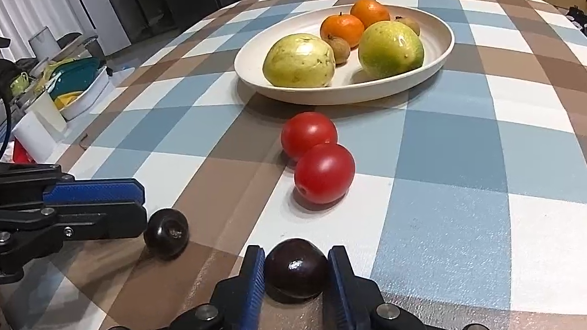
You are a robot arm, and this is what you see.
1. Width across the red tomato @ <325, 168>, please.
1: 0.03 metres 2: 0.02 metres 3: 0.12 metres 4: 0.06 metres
1: 0.03 metres
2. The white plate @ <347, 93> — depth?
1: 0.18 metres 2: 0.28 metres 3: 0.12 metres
1: 0.18 metres
